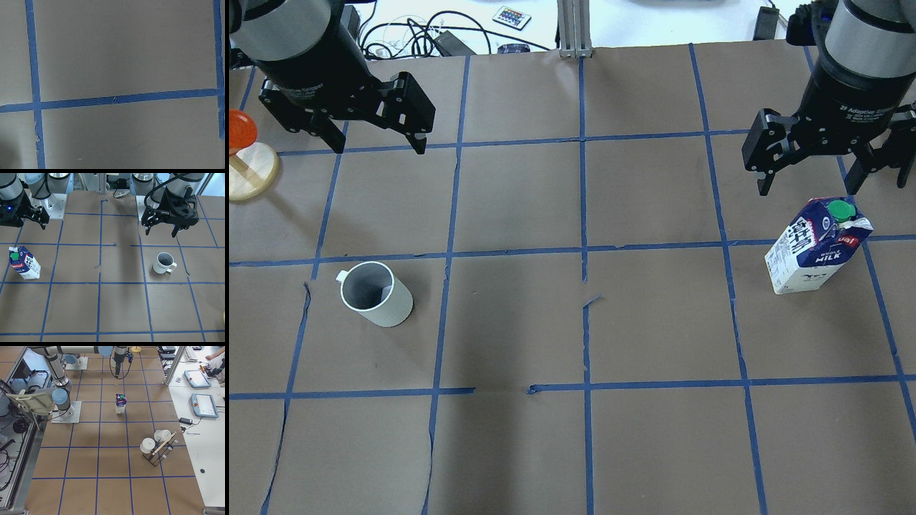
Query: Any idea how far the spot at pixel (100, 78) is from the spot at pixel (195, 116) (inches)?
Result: 5.3 inches
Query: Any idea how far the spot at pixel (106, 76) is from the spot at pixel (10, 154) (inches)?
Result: 6.3 inches
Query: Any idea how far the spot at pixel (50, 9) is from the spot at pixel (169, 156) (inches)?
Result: 9.6 inches
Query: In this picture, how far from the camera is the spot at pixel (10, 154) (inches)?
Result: 19.0 inches
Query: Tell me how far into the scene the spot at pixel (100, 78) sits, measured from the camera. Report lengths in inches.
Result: 19.6 inches
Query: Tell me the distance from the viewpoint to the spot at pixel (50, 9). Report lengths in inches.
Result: 19.2 inches
